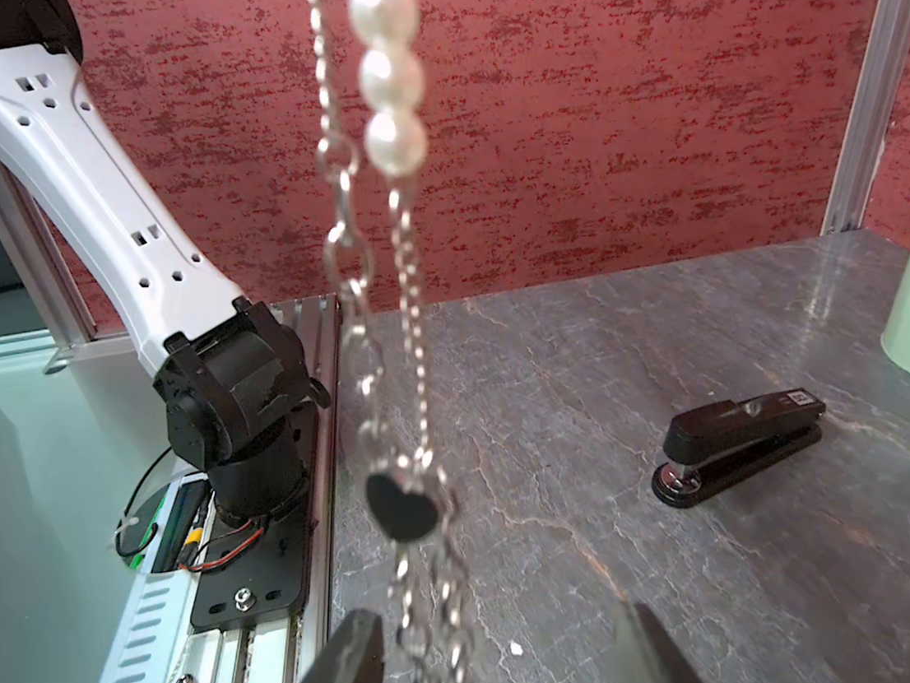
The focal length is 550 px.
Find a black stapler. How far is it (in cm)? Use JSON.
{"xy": [726, 441], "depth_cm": 39.3}
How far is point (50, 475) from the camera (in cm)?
47.5
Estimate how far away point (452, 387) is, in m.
0.54
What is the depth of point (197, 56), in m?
0.56
